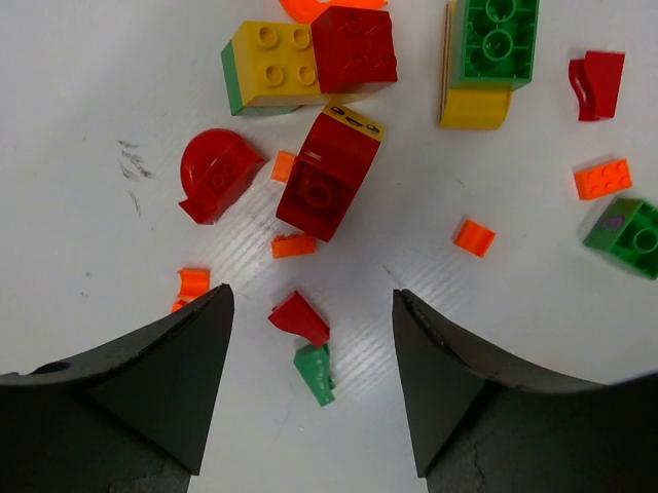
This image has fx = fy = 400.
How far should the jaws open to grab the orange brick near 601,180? 1.7 cm
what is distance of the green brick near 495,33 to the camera 17.5 cm
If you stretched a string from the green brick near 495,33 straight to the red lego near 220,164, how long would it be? 14.3 cm
